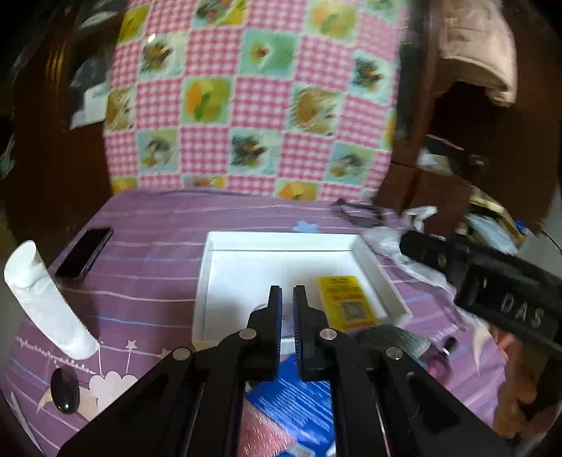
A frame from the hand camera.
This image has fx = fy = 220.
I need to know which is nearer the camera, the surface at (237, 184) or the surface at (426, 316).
The surface at (237, 184) and the surface at (426, 316) differ in depth, and the closer of them is the surface at (426, 316).
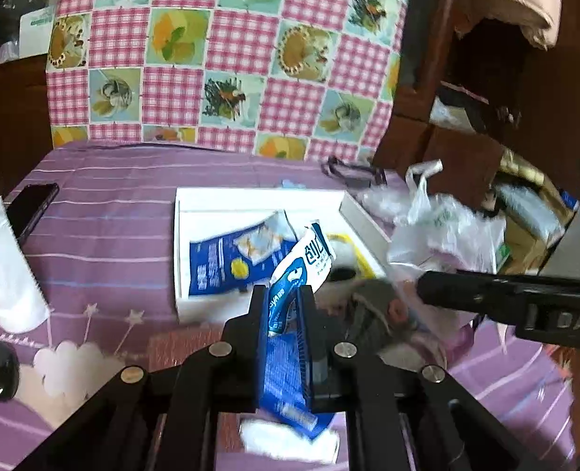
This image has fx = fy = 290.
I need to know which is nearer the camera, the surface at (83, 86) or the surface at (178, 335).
The surface at (83, 86) and the surface at (178, 335) differ in depth, and the closer of them is the surface at (178, 335).
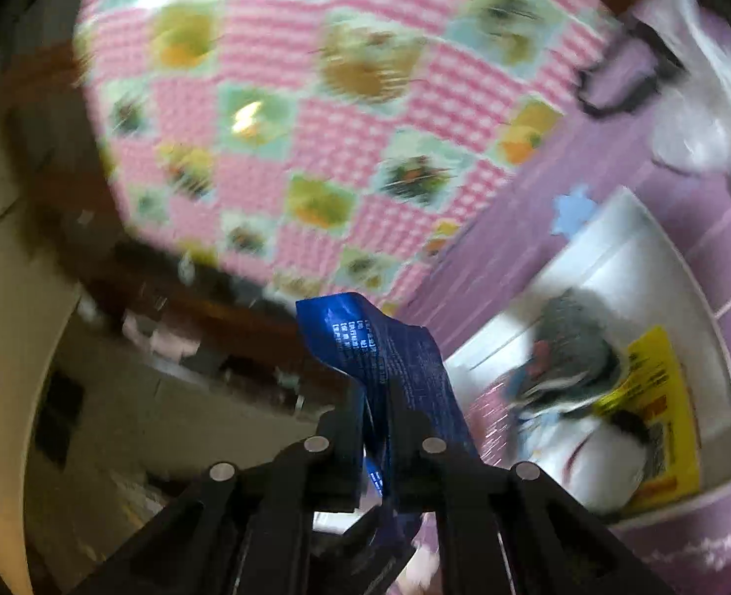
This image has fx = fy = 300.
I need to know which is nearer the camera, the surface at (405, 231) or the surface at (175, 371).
The surface at (405, 231) and the surface at (175, 371) differ in depth, and the closer of them is the surface at (405, 231).
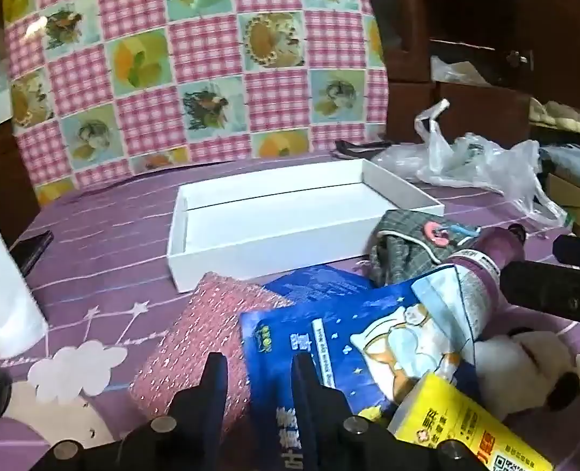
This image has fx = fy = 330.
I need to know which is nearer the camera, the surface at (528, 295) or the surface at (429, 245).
The surface at (528, 295) and the surface at (429, 245) differ in depth, and the closer of them is the surface at (528, 295).
